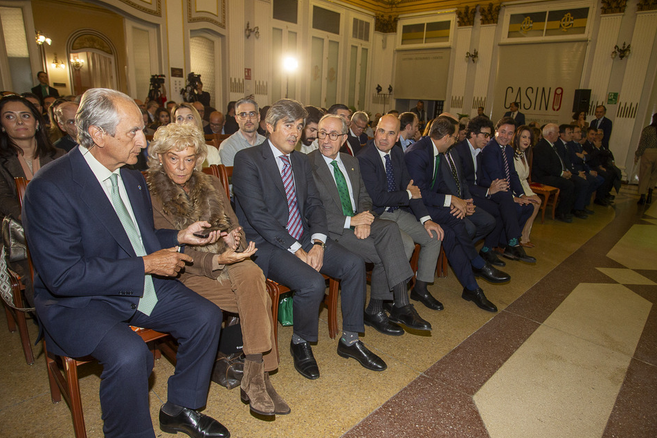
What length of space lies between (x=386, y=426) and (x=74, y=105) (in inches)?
124

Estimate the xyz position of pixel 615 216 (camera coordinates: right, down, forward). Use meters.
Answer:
(4.69, -0.03, 5.92)

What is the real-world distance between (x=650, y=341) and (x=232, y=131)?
19.7 feet

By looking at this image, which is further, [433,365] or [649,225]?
[649,225]

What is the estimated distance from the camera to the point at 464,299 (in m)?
3.02

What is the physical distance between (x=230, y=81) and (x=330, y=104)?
12.0ft

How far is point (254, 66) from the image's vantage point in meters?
10.1

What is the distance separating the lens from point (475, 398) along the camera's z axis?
1.93m

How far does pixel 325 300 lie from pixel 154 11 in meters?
7.90

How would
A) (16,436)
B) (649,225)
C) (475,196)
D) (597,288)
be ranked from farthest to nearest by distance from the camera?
(649,225) → (475,196) → (597,288) → (16,436)

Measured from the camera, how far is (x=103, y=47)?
13.4 meters

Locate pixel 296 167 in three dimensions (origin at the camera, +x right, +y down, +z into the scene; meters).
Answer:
(-0.19, -0.32, 2.40)

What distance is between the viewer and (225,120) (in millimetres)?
7555

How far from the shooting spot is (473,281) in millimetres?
2958

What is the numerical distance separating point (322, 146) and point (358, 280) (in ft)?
3.09

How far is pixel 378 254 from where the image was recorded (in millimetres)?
2567

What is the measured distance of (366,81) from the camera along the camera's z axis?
43.8ft

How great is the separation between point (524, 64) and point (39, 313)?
1173 centimetres

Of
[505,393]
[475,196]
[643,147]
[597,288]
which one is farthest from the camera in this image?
[643,147]

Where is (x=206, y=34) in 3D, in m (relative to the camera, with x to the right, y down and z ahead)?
(-2.77, -4.23, 9.19)

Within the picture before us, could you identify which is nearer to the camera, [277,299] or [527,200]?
[277,299]

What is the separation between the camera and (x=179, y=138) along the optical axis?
1894 millimetres

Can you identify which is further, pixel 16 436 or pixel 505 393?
pixel 505 393
